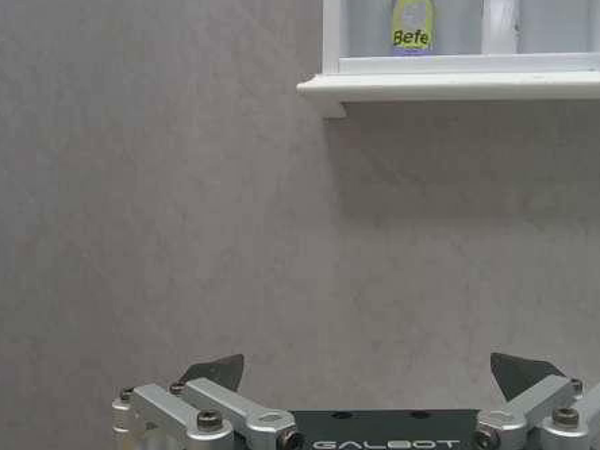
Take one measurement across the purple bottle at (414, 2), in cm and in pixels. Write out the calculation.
Real size ~ 4.2 cm
Edges: (392, 2), (433, 2)
Size in the image = 433 - 392 = 41 px
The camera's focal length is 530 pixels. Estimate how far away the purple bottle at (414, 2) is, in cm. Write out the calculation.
Depth = focal length * real size / size in the image = 530 * 4.2 / 41 = 54.3 cm
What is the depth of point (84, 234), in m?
0.686
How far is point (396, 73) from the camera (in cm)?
51.6
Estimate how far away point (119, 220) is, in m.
0.679
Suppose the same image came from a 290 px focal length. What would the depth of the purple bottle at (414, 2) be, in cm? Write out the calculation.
Depth = focal length * real size / size in the image = 290 * 4.2 / 41 = 29.7 cm
